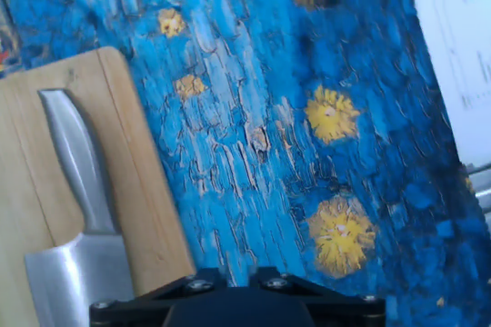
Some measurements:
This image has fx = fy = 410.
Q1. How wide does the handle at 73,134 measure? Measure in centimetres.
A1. approximately 3.0 centimetres

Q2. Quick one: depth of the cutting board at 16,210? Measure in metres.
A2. approximately 0.328 metres

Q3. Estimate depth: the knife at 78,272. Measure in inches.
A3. approximately 12.2 inches

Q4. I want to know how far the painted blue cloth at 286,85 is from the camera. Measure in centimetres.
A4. approximately 34.3 centimetres

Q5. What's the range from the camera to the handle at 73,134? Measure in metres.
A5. approximately 0.306 metres

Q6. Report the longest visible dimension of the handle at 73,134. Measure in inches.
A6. approximately 4.5 inches

